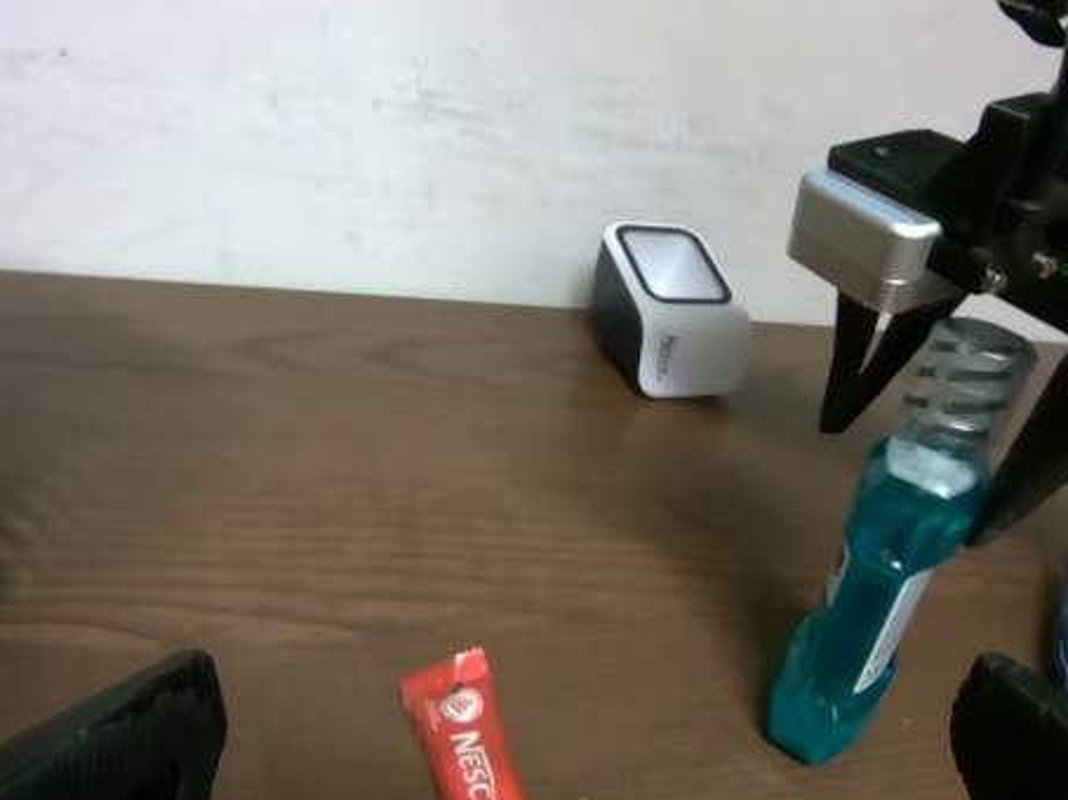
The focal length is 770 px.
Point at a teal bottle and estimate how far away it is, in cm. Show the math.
Pixel: (925, 478)
Opposite edges: (847, 521), (942, 561)
Apparent span = sqrt((942 - 847)^2 + (561 - 521)^2) = 103 px
Physical span: about 3.2 cm
Depth = focal length * physical span / apparent span = 770 * 3.2 / 103 = 23.9 cm
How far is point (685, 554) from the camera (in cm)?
39.8
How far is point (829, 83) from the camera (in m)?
0.599
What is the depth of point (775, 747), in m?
0.305
